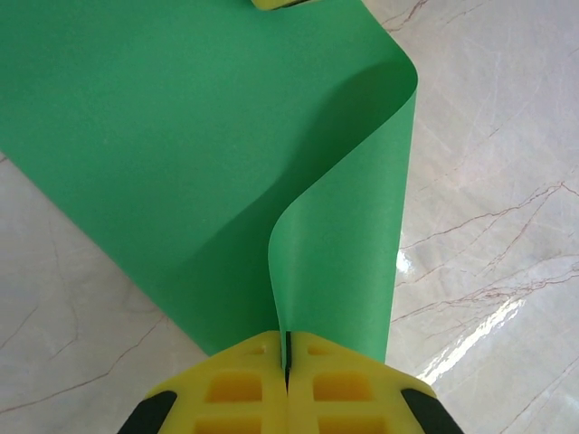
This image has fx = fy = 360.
- Looking at this photo, what's the depth of point (101,123), in centimetres?
- 8.3 cm
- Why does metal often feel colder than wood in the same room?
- Metal conducts heat away from your skin faster than wood does.
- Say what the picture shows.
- A yellow gripper is at the edge of a curling green sheet on a glossy, veined surface.
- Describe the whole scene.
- A green sheet, probably paper, lies on a shiny, pale marble-like surface with reddish veins. Yellow gripper fingers at the bottom are at the sheet's edge, and part of the sheet curls over. A bit of another yellow object shows at the top edge.
- Using depth, how far is point (525,214) from the sheet at pixel (181,136), in centimetres?
- 12.1 cm
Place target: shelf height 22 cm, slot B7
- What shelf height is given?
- 22 cm
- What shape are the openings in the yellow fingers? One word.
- Rectangular
